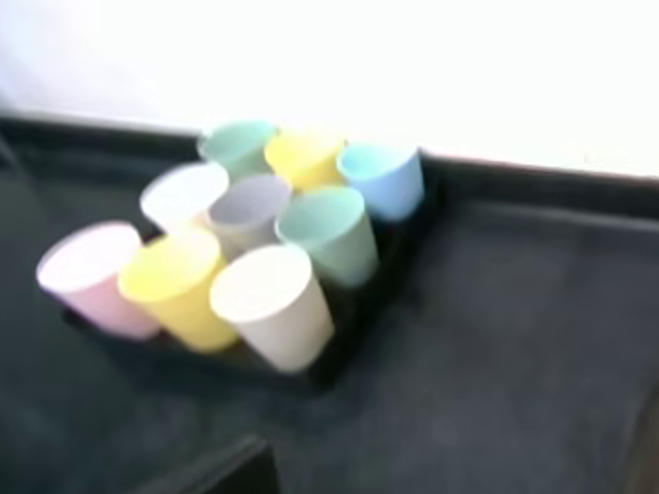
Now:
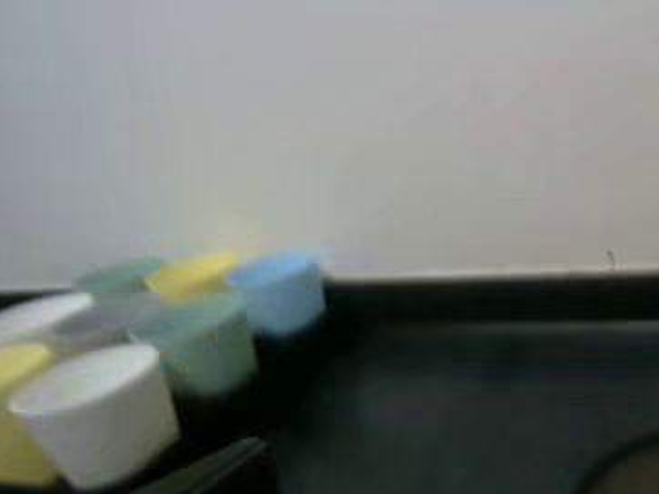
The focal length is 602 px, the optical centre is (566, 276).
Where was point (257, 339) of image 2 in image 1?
[373, 225]
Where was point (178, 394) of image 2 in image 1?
[326, 287]
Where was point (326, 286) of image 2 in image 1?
[423, 166]
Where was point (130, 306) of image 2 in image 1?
[266, 193]
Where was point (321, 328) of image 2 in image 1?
[422, 209]
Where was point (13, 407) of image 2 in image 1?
[215, 308]
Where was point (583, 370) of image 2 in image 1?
[656, 277]
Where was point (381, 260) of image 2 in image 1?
[473, 144]
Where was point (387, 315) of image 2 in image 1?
[478, 194]
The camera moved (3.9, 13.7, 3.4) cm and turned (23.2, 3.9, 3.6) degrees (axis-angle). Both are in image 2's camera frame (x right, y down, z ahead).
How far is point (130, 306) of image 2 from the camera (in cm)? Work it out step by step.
Same point in image 1: (266, 193)
Lens distortion: small
With the camera's turn undone = (266, 193) rotated by (-23.2, -3.9, -3.6) degrees = (204, 465)
Shift in y = 465 - 306 = 159 px
Pixels from centre = 465 - 276 = 189 px
Depth = (focal length * move down - pixels from centre * move ahead) / shift = (602 * 13.7 - 189 * 3.4) / 159 = (8247.4 - 642.6) / 159 = 7604.8 / 159 = 47.8 cm
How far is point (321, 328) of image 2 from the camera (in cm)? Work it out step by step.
Same point in image 1: (422, 209)
Lens distortion: small
With the camera's turn undone = (422, 209) rotated by (-23.2, -3.9, -3.6) degrees = (374, 471)
Shift in y = 471 - 328 = 143 px
Pixels from centre = 471 - 276 = 195 px
Depth = (focal length * move down - pixels from centre * move ahead) / shift = (602 * 13.7 - 195 * 3.4) / 143 = (8247.4 - 663) / 143 = 7584.4 / 143 = 53.0 cm
